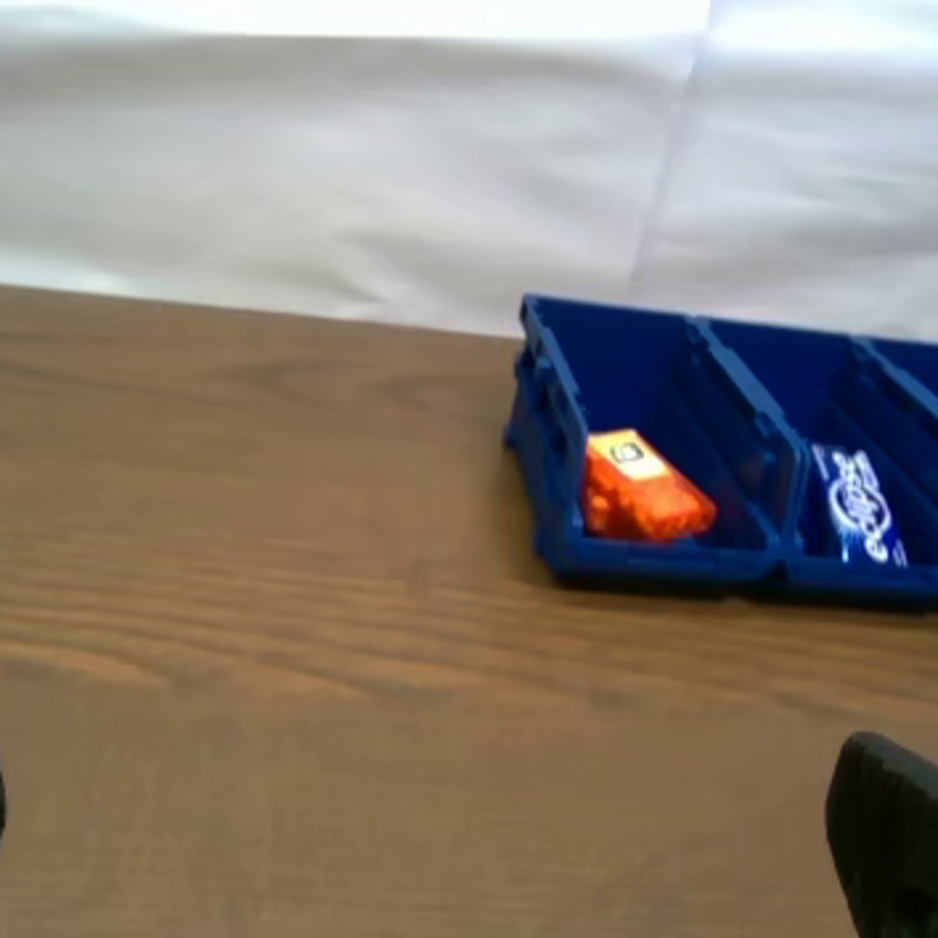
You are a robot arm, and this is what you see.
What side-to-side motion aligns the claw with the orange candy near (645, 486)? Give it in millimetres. 94 right
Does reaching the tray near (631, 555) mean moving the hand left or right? right
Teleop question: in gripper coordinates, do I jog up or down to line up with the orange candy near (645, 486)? down
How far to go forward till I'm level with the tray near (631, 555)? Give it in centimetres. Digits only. 25.2
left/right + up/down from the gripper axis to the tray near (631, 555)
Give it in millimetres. 85 right, then 127 down
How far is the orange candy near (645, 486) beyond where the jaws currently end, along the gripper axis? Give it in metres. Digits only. 0.281
